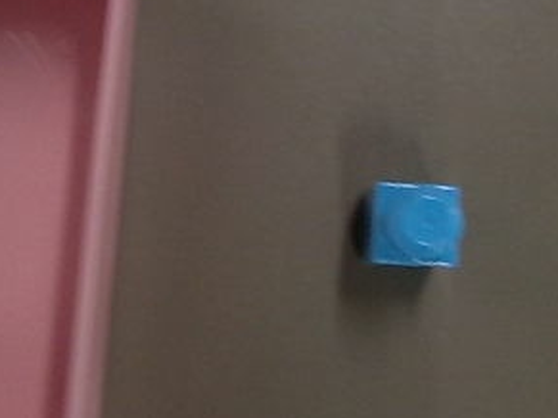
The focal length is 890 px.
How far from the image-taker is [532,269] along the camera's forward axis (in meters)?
0.38

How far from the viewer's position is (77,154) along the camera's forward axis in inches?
14.75

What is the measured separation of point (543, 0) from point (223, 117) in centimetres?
14.8

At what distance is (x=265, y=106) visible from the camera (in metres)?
0.38

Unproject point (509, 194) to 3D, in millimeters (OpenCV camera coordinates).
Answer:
(96, -6, 383)

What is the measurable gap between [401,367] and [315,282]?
0.05 metres

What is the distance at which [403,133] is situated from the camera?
383 mm

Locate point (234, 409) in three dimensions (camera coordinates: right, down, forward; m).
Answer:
(-0.018, 0.082, 0.370)

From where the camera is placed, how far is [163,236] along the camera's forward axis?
1.227ft

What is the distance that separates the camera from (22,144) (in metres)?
0.37

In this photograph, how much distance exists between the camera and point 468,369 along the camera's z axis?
0.38 meters

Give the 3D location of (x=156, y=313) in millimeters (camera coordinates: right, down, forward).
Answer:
(-51, 44, 371)

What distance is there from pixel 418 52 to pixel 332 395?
0.15 meters

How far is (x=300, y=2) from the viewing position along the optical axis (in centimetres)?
38.5

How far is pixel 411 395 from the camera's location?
0.38 meters

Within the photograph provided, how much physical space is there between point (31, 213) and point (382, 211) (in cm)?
14.9

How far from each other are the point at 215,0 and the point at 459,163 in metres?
0.13

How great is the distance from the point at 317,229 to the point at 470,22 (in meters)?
0.11
